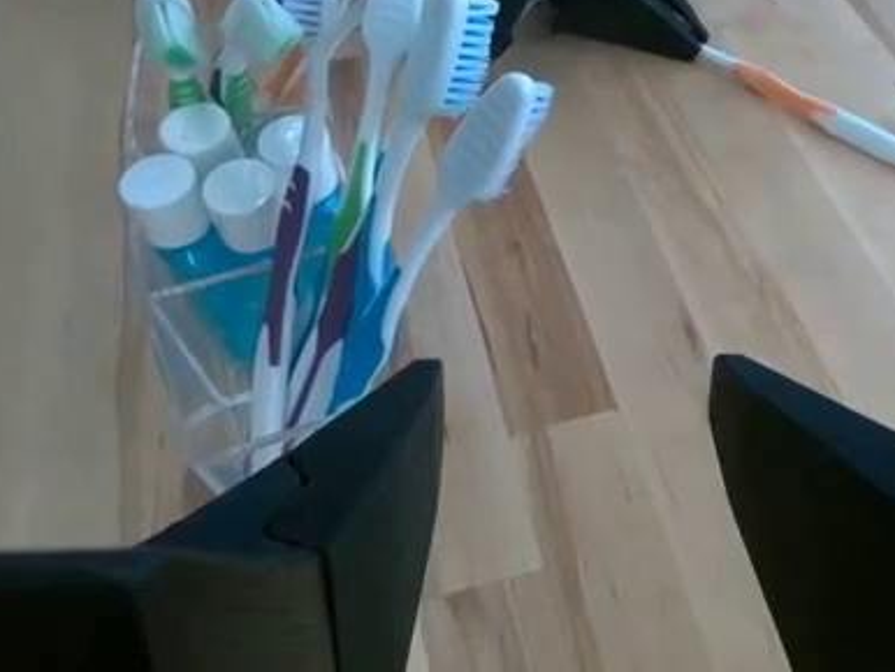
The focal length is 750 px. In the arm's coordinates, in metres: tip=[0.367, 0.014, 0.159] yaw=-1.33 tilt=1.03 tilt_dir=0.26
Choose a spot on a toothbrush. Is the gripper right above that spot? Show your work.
Toothbrush: at (852, 128)
Going straight down, the gripper lands at: (565, 634)
Gap right in the picture ≈ 0.152 m
Gap up in the picture ≈ 0.229 m
Picture right, in the arm's axes = (cos(yaw), sin(yaw)) = (cos(-1.33), sin(-1.33)) = (0.238, -0.971)
Picture up, in the arm's axes = (-sin(yaw), cos(yaw)) = (0.971, 0.238)
Move = gap right * picture right + gap up * picture up = 0.152 * (0.238, -0.971) + 0.229 * (0.971, 0.238) = (0.259, -0.093) m
Goal = tip + move = (0.367, 0.014) + (0.259, -0.093) = (0.626, -0.079) m
Distance to move = sqrt(0.259^2 + (-0.093)^2) = 0.275 m
Lined up (within 0.02 m)? 0.275 >= 0.02, so no
